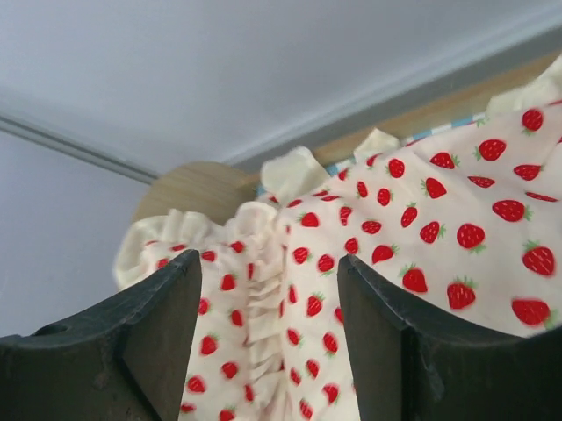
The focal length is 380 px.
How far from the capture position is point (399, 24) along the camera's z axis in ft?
1.579

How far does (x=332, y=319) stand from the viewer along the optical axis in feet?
0.952

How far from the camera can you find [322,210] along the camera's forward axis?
33.8 centimetres

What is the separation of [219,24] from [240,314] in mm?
377

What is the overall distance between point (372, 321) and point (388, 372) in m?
0.015

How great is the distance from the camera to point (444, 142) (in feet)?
0.890

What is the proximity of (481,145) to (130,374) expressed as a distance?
0.264m

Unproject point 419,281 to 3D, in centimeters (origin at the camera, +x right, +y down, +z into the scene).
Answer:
(8.4, 4.4, 23.1)

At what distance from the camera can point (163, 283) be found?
0.106 meters

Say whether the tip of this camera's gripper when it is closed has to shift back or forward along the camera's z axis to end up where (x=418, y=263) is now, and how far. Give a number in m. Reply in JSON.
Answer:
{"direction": "forward", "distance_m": 0.083}

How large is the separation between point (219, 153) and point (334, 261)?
587mm

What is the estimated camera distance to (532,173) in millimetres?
249

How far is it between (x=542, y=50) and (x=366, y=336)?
1.505ft

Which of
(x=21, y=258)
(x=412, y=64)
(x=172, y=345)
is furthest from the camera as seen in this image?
(x=21, y=258)

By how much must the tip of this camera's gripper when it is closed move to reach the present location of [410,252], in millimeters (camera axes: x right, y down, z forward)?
(89, 7, 98)

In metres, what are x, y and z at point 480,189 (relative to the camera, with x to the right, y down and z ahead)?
(0.125, -0.013, 0.239)

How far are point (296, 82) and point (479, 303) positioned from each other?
47.4 centimetres

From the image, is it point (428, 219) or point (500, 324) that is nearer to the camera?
point (500, 324)

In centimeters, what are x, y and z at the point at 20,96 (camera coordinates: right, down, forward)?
(-47.9, -20.9, 68.8)

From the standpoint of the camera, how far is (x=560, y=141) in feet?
0.800

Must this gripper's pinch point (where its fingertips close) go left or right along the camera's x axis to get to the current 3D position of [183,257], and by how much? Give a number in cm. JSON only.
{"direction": "left", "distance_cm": 3.0}

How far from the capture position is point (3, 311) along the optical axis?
70.3cm

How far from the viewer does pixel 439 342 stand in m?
0.060

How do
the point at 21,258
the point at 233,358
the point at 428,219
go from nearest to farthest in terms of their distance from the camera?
the point at 428,219 < the point at 233,358 < the point at 21,258

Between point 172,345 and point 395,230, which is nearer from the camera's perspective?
point 172,345

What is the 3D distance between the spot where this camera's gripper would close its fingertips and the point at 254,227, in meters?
0.265

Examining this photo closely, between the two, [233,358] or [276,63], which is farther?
[276,63]
